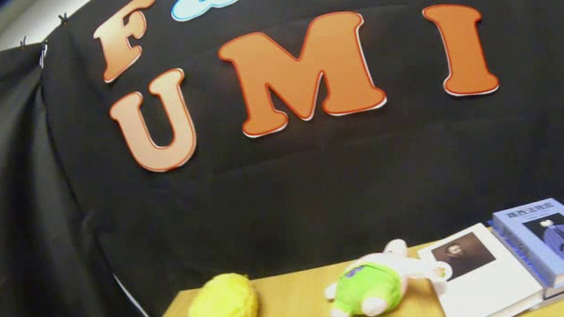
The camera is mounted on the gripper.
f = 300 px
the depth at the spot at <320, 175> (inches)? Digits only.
29.3
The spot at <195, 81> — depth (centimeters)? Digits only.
78.5
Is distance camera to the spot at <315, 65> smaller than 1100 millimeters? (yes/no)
yes
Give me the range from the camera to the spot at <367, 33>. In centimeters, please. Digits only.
65.5
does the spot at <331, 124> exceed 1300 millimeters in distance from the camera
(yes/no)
no
